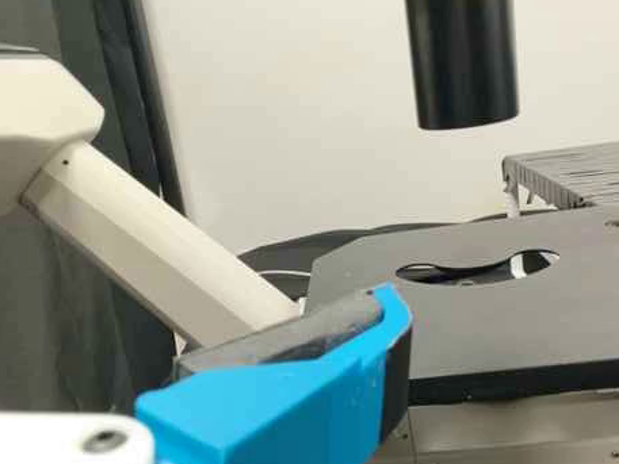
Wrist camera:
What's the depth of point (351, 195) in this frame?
1115 millimeters

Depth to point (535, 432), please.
276 millimeters

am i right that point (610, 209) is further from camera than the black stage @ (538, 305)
yes

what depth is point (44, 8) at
1077 millimeters

